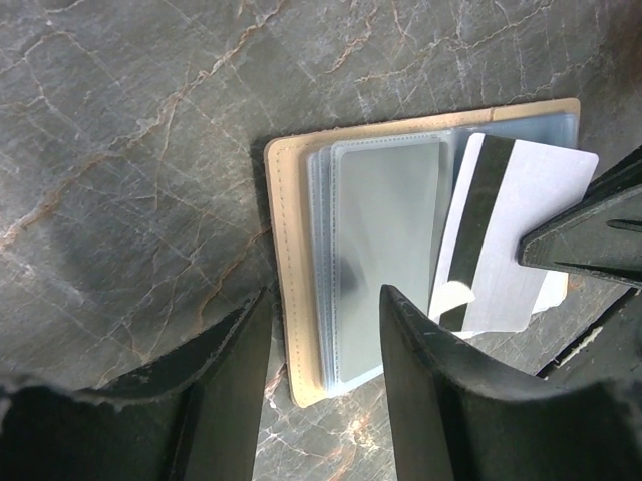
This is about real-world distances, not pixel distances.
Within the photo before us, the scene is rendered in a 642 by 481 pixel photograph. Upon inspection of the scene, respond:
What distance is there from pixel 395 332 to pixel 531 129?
0.14m

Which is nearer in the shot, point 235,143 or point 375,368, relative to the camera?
point 235,143

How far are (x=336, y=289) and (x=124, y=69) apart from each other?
0.09 metres

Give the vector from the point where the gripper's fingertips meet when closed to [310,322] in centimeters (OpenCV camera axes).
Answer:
(-0.5, 1.1, 0.9)

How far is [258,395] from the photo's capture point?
11.7 centimetres

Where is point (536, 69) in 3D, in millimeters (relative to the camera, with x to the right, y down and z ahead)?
(95, -76, 189)

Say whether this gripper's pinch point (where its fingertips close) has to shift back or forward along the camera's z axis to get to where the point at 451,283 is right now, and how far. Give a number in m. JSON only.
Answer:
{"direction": "forward", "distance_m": 0.033}

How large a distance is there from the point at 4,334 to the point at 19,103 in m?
0.06

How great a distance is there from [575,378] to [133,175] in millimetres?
290

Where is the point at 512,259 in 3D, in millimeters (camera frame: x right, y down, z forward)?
(84, 8, 189)

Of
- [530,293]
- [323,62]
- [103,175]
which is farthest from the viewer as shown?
[530,293]

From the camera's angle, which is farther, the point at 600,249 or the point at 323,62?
the point at 600,249

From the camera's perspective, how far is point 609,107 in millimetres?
222

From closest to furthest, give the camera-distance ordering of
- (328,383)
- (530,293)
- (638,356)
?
(328,383) < (530,293) < (638,356)

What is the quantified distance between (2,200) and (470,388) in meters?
0.12

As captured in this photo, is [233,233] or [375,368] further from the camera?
[375,368]

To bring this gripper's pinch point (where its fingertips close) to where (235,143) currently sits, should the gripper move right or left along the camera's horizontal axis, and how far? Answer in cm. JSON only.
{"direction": "left", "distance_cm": 2.7}

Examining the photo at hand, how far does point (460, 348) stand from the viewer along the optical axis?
0.09m

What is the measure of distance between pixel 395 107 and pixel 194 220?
83mm

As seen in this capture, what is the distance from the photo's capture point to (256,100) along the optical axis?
5.28 inches

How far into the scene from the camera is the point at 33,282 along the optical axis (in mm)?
118

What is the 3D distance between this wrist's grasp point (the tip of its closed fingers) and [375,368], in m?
0.05

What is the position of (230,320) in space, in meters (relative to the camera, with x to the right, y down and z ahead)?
(-0.023, 0.020, 0.110)

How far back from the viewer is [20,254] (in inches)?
4.51

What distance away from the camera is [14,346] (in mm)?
119

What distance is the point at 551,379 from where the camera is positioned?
265mm

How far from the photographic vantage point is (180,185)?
0.13 metres
